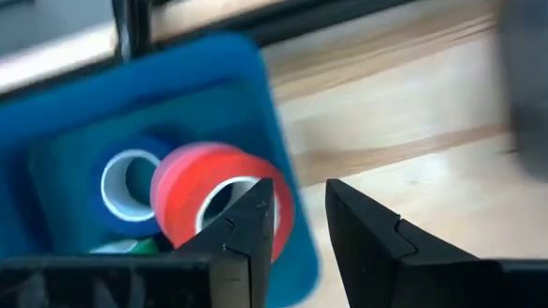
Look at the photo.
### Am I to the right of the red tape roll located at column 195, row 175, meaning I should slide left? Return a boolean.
True

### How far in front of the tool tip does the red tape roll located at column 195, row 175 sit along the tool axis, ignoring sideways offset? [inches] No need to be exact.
Approx. 1 in.

